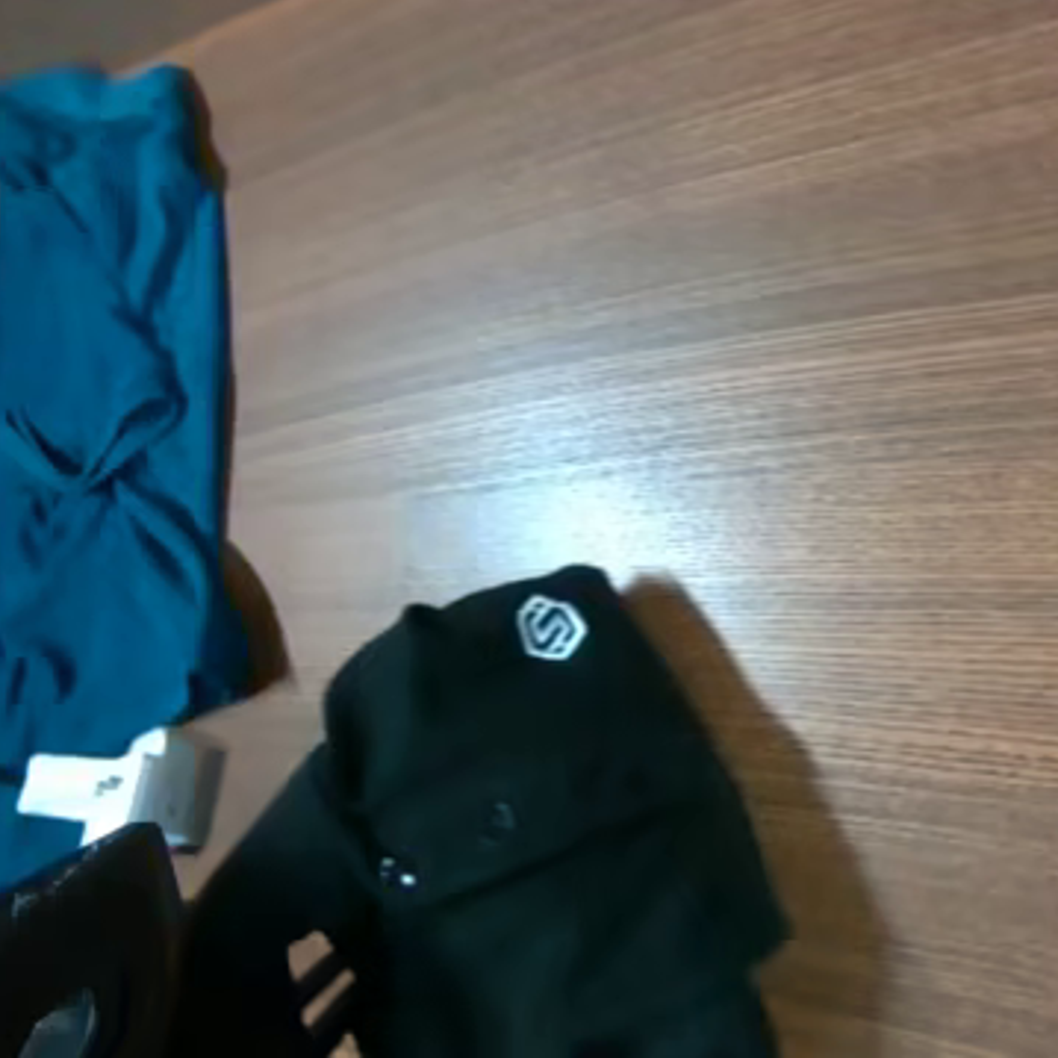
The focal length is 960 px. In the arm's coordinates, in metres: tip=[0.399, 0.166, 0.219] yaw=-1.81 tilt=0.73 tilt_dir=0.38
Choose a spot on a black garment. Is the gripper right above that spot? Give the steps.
Black garment: pixel (505, 841)
Going straight down, the gripper lands at: (1003, 733)
Gap right in the picture: about -0.118 m
Gap up in the picture: about -0.027 m
Picture right, in the arm's axes = (cos(yaw), sin(yaw)) = (cos(-1.81), sin(-1.81)) = (-0.237, -0.972)
Picture up, in the arm's axes = (-sin(yaw), cos(yaw)) = (0.972, -0.237)
Move = gap right * picture right + gap up * picture up = -0.118 * (-0.237, -0.972) + (-0.027) * (0.972, -0.237) = (0.002, 0.121) m
Target = tip + move = (0.399, 0.166) + (0.002, 0.121) = (0.401, 0.287) m
Distance to move = sqrt(0.002^2 + 0.121^2) = 0.121 m
Lined up (within 0.02 m)? 0.121 >= 0.02, so no
